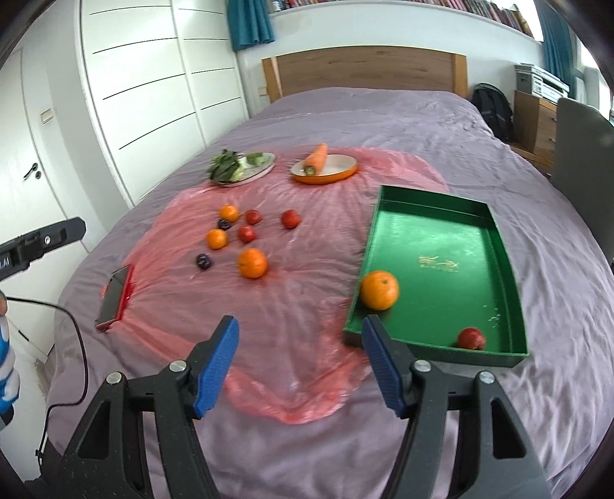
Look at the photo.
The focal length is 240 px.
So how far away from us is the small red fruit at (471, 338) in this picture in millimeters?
187 millimeters
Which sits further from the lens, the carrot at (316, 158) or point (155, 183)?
point (155, 183)
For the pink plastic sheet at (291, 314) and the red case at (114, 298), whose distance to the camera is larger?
the red case
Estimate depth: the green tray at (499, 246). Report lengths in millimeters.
267 millimeters
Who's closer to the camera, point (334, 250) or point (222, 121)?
point (334, 250)
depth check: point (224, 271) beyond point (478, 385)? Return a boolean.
true
